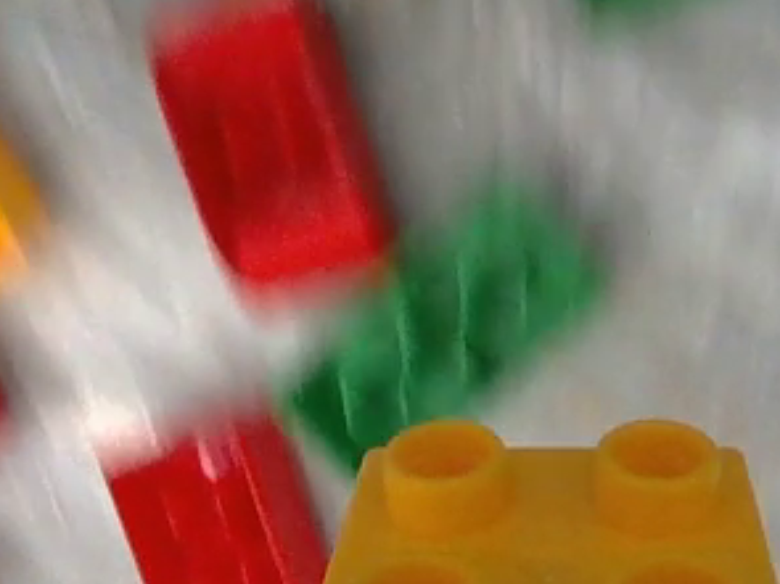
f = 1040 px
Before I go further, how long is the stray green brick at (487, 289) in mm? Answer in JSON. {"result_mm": 66}
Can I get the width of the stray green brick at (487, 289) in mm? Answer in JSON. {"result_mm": 28}
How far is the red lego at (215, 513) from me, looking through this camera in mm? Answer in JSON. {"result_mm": 211}
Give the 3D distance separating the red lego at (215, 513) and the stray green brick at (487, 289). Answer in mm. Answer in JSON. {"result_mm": 74}
